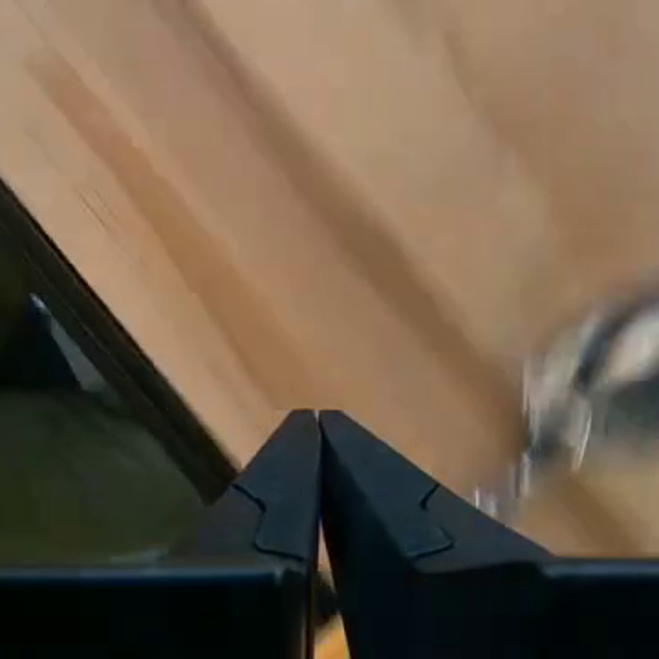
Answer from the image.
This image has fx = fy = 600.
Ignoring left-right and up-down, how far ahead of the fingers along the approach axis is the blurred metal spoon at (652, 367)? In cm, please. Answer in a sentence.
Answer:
For the fingertips to be even with the blurred metal spoon at (652, 367), the arm must advance 5.6cm.
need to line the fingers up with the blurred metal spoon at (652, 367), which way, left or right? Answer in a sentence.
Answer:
From the hand's current position, the blurred metal spoon at (652, 367) is to the right.
